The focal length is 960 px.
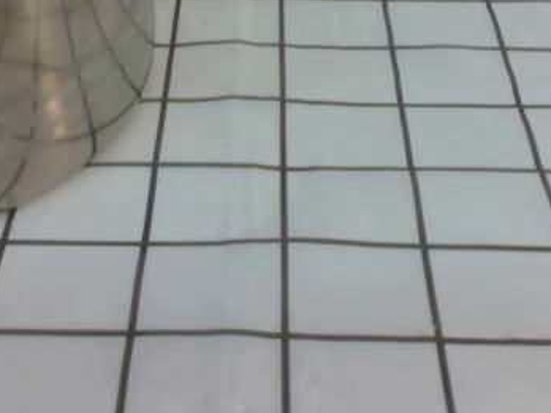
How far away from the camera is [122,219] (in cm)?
33.9

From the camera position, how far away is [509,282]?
1.057 feet

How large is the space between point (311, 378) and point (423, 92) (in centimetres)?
15.1

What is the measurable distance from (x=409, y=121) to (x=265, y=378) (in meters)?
0.14

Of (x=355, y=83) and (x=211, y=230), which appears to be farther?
(x=355, y=83)

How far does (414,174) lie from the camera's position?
358 millimetres

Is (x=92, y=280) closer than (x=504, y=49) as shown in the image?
Yes

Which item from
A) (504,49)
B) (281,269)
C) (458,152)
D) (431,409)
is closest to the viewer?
(431,409)

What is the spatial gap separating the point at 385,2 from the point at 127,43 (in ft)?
0.50

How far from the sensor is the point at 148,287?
317 mm

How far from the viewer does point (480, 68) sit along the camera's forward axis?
407 millimetres

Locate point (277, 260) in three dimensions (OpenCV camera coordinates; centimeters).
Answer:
(0.1, 1.8, 32.6)

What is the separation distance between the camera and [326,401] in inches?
11.31

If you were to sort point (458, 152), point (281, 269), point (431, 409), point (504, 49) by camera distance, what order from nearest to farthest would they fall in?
point (431, 409) → point (281, 269) → point (458, 152) → point (504, 49)

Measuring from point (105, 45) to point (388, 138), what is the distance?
117mm

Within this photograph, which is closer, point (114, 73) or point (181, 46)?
point (114, 73)

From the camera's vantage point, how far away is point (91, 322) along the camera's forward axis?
1.004 feet

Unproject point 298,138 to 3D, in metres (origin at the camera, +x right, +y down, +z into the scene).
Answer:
(0.009, -0.027, 0.372)

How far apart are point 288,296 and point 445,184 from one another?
0.08 meters

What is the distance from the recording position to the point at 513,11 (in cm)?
44.0

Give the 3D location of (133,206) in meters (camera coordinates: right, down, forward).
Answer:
(-0.051, 0.000, 0.343)

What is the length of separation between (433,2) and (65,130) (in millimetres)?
197

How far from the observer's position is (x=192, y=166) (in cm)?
35.9
